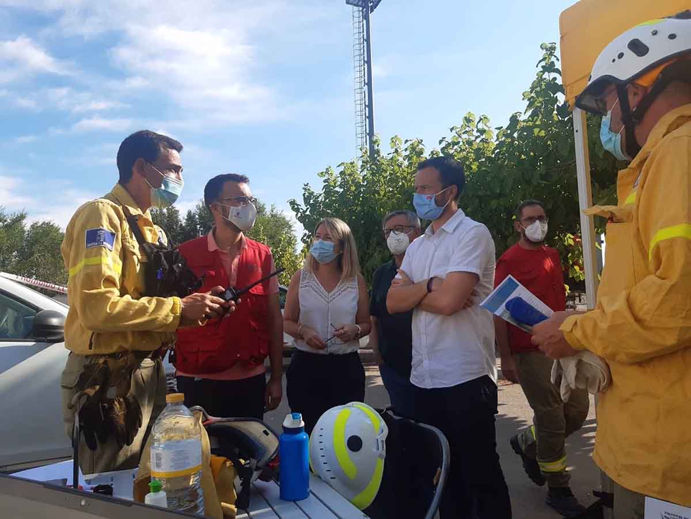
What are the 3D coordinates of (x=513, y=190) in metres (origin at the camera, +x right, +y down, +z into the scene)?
(1.70, -0.70, 5.29)

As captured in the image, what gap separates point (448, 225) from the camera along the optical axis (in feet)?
9.43

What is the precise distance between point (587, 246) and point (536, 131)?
259 centimetres

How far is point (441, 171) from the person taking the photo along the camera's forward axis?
118 inches

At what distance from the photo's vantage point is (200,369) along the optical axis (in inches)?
120

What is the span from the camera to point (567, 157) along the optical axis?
15.5 feet

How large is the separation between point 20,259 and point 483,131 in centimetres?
3768

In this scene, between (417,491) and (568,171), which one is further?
(568,171)

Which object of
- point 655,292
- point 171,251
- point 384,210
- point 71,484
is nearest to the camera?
point 655,292

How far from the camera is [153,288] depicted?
254 centimetres

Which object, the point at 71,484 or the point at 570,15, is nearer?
the point at 71,484

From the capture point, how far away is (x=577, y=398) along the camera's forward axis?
4.02 meters

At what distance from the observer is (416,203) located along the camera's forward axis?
120 inches

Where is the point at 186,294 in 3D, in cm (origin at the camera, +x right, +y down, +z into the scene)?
(-84, 18, 275)

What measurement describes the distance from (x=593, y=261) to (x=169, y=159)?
7.60 ft

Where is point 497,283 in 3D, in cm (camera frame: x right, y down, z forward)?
(131, 21, 448)

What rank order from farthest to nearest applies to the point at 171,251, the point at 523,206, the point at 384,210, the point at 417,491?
the point at 384,210
the point at 523,206
the point at 171,251
the point at 417,491

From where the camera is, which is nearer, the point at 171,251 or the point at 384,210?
the point at 171,251

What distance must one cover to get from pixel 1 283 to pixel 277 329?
2.24 meters

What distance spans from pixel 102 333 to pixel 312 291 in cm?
166

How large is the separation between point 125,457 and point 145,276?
0.83 metres

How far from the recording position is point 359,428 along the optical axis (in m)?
1.89

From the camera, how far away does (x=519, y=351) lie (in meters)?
4.04
